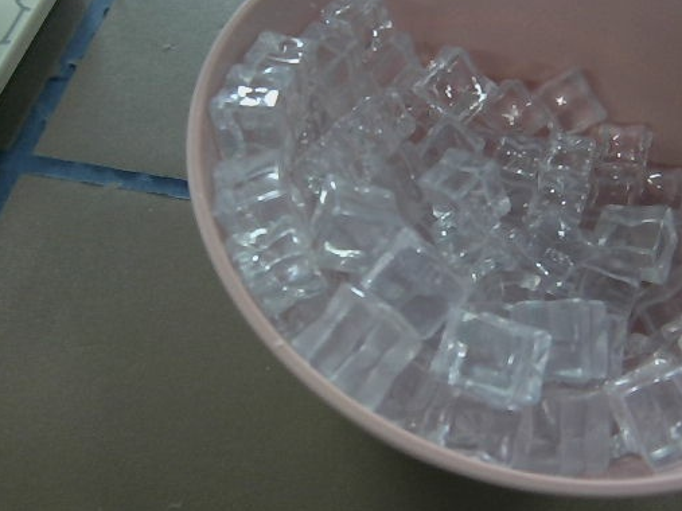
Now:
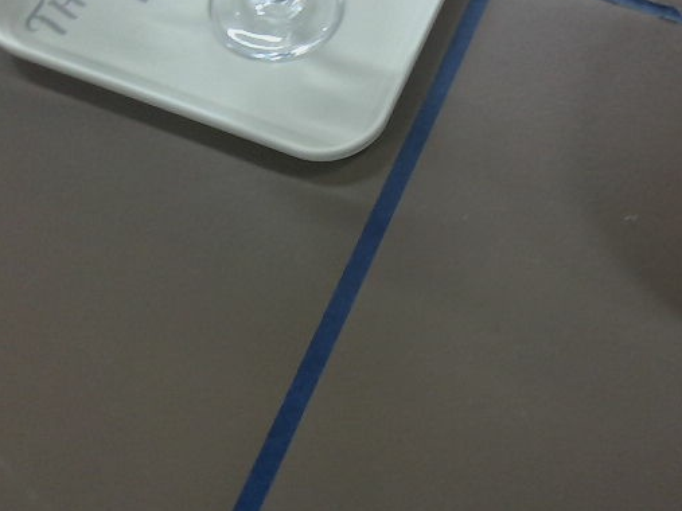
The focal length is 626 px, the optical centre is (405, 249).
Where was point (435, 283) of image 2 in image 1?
out of view
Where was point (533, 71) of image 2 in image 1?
[51, 309]
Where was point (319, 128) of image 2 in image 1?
out of view
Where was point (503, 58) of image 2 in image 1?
[11, 297]
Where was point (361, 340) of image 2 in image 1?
out of view
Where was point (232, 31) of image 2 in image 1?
out of view
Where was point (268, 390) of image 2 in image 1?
out of view
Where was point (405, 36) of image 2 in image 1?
out of view
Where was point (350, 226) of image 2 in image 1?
out of view
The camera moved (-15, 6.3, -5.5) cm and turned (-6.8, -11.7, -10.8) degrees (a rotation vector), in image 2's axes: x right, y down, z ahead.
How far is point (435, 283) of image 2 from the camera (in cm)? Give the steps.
Same point in image 1: out of view, so can't triangulate
Depth by eye ≈ 28.0 cm
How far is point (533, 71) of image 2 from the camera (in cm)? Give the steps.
Same point in image 1: (51, 309)
Lens distortion: small
With the camera's turn undone = (51, 309) rotated by (6.8, 11.7, 10.8) degrees = (206, 183)
Shift in x = 206 - 533 = -327 px
Pixels from centre = 206 - 405 = -199 px
Depth = (focal length * move right - pixels from centre * move ahead) / shift = (626 * (-15) - (-199) * (-5.5)) / (-327) = (-9390 - 1094.5) / (-327) = -10484.5 / (-327) = 32.1 cm
